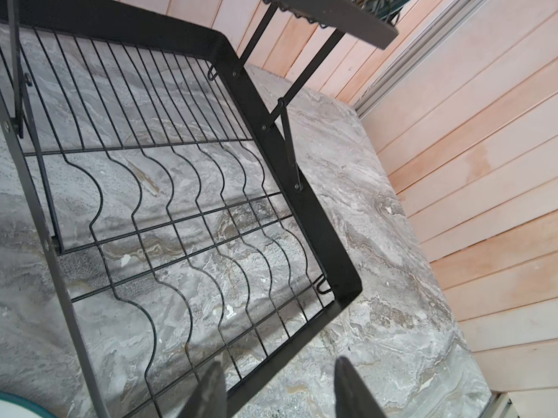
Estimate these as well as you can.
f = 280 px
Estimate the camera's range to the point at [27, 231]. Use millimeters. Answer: ~237 millimeters
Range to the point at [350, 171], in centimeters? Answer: ~62.0 centimeters
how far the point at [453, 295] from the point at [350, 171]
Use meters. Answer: ~0.376 meters
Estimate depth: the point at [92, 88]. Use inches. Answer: ~13.1 inches
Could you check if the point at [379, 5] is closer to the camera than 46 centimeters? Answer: yes
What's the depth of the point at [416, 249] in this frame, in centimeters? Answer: ~63.2 centimeters
